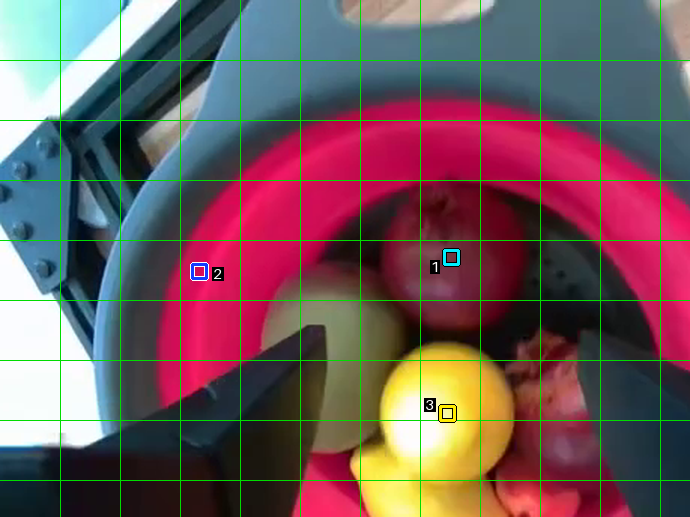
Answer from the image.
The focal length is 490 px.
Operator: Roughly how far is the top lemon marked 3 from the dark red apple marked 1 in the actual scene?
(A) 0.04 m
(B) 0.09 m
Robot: (A)
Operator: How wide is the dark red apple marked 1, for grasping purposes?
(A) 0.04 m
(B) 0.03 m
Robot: (A)
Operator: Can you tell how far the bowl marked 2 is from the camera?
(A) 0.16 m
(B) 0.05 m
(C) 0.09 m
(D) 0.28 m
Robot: (A)
